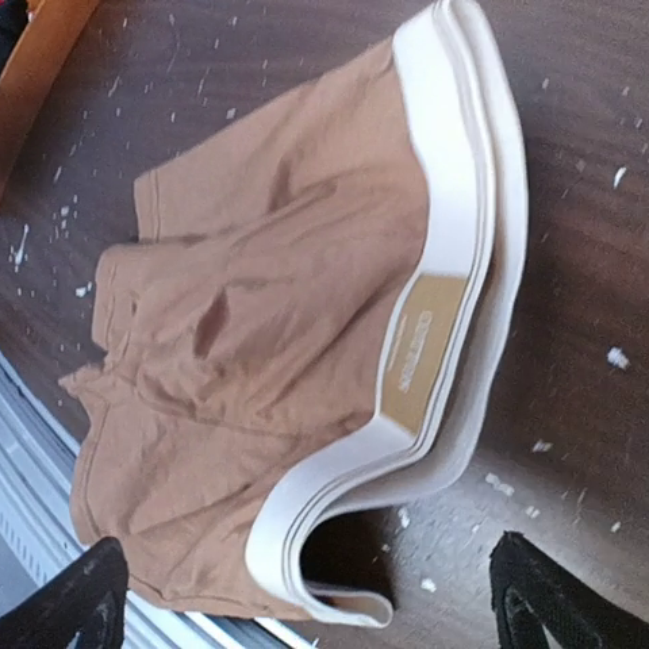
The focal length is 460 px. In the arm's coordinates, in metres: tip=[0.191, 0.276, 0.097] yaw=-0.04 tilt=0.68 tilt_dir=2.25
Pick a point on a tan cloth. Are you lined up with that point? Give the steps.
Tan cloth: pixel (244, 318)
Going straight down, the gripper lands at: (384, 504)
Offset right in the image ~ -0.067 m
Offset up in the image ~ 0.064 m
Image right, in the arm's axes = (cos(yaw), sin(yaw)) = (cos(-0.04), sin(-0.04)) = (0.999, -0.040)
Image up, in the arm's axes = (-sin(yaw), cos(yaw)) = (0.040, 0.999)
Move = offset right * image right + offset up * image up = -0.067 * (0.999, -0.040) + 0.064 * (0.040, 0.999) = (-0.064, 0.067) m
Target = tip + move = (0.191, 0.276) + (-0.064, 0.067) = (0.127, 0.343) m
Distance to move = sqrt((-0.064)**2 + 0.067**2) = 0.093 m
Lined up (within 0.02 m)? 0.093 >= 0.02, so no
